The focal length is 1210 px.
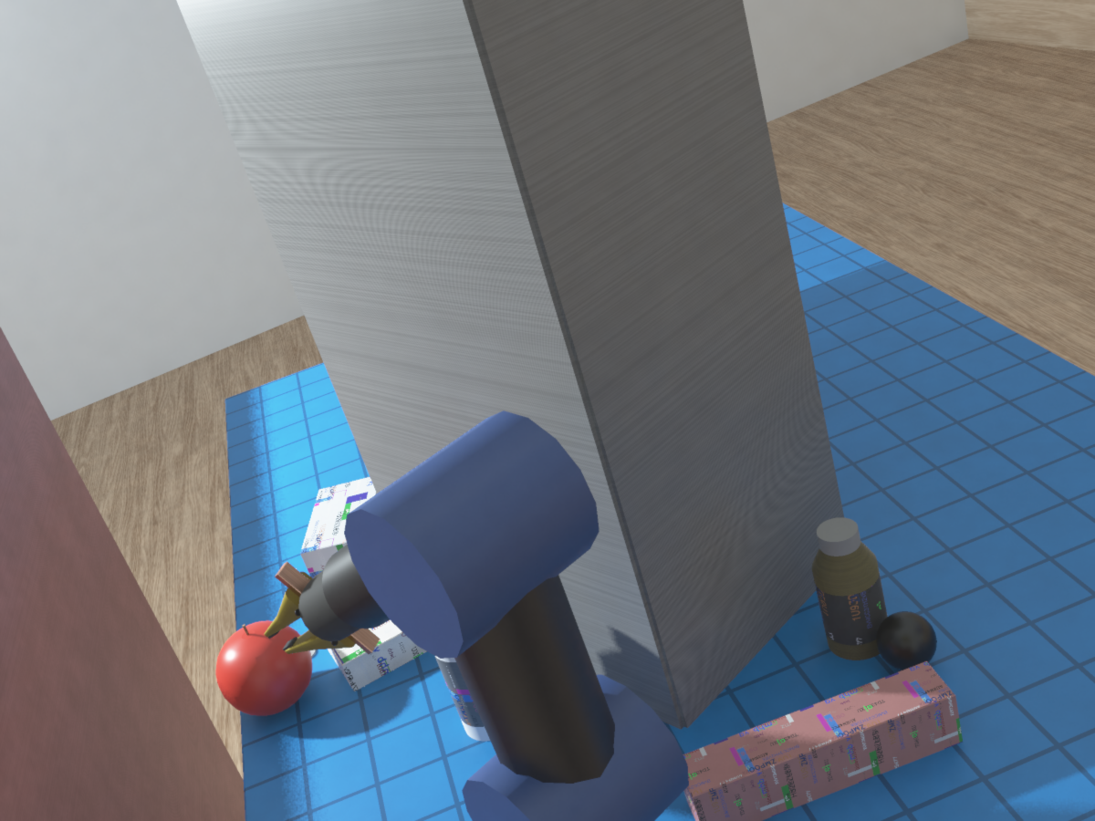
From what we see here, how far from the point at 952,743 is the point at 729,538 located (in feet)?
0.680

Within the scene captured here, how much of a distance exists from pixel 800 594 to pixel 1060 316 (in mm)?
2190

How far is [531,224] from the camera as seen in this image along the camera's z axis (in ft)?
2.365

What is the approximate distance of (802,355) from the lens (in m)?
0.934

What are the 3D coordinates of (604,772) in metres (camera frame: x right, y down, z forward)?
(0.029, 0.187, 0.626)

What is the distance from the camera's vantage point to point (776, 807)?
0.807 m

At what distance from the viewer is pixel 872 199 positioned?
384.3 centimetres

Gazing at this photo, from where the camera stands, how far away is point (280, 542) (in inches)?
51.83

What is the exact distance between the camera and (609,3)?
73.3 cm

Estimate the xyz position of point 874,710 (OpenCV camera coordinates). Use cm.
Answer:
(21.8, 20.0, 80.8)

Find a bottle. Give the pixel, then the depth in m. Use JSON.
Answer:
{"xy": [848, 590], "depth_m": 0.885}

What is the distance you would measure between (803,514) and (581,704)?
0.411m

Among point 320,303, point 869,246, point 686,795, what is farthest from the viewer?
point 869,246

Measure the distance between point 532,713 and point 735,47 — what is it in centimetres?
47.4

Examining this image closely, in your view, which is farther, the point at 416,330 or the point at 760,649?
the point at 760,649

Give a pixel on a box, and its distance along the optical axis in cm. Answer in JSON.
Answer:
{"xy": [823, 747], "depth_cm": 79.4}

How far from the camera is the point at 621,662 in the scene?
0.913m

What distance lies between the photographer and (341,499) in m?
1.191

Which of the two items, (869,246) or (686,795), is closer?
(686,795)
